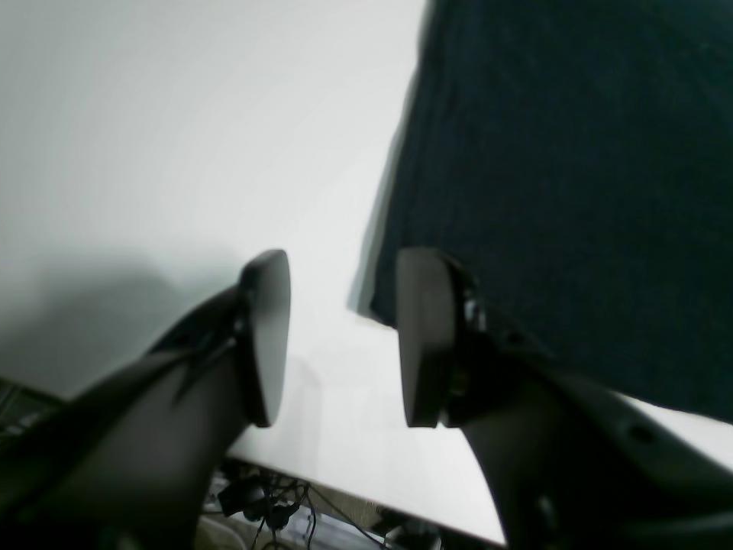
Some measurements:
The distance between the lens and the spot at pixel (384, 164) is 213 millimetres.
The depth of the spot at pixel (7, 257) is 163 millimetres.
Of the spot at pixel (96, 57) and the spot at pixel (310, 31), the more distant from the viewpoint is the spot at pixel (310, 31).
